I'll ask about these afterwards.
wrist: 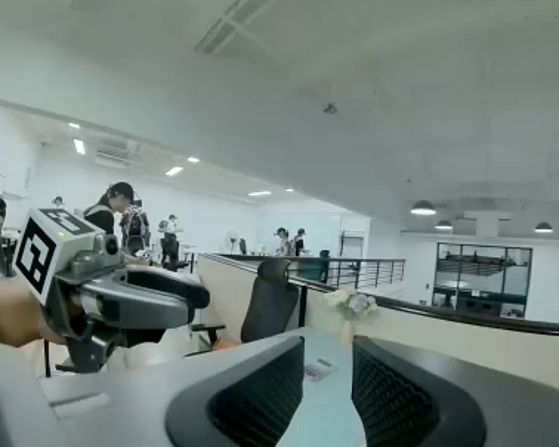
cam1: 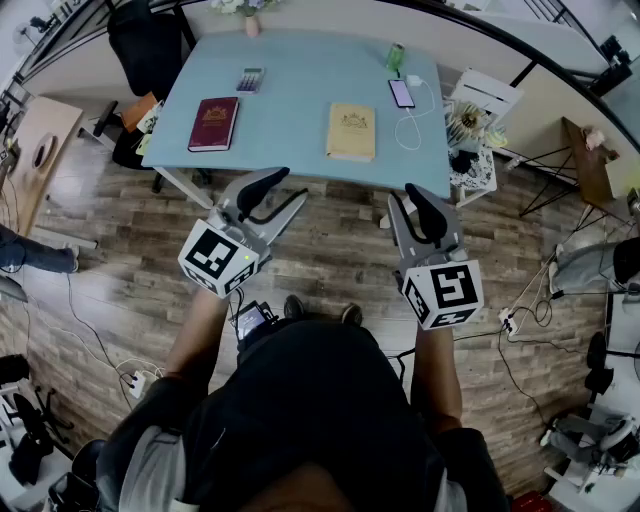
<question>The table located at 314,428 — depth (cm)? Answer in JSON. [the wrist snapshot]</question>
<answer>{"estimate_cm": 50}</answer>
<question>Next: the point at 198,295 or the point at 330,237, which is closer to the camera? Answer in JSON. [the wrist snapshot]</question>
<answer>{"estimate": "point at 198,295"}</answer>
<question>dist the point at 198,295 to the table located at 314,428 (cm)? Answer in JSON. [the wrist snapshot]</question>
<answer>{"estimate_cm": 60}</answer>
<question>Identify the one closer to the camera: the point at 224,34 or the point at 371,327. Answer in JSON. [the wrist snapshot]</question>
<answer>{"estimate": "point at 371,327"}</answer>
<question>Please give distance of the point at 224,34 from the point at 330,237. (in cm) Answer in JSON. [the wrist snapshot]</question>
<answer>{"estimate_cm": 507}</answer>
